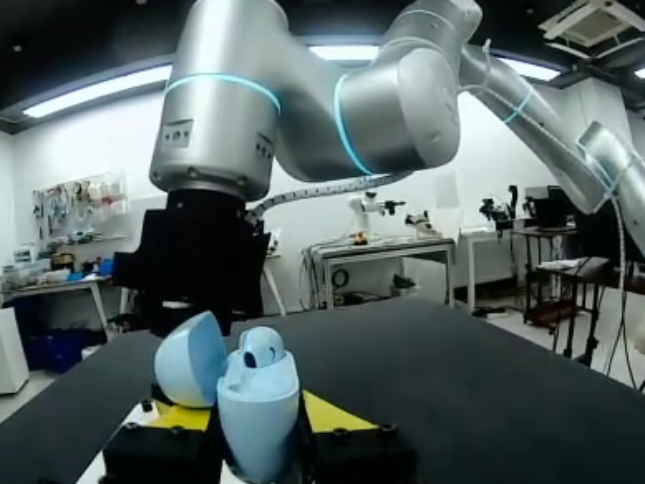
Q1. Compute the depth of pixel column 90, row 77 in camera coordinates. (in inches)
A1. 95.9 inches

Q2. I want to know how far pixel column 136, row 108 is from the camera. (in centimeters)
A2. 294.0 centimeters

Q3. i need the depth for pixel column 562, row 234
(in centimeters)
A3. 219.3 centimeters

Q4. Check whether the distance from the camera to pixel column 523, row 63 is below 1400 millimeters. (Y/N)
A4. N

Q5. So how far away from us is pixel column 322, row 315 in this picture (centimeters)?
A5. 70.3 centimeters

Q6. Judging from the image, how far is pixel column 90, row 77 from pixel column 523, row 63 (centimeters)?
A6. 448.8 centimeters

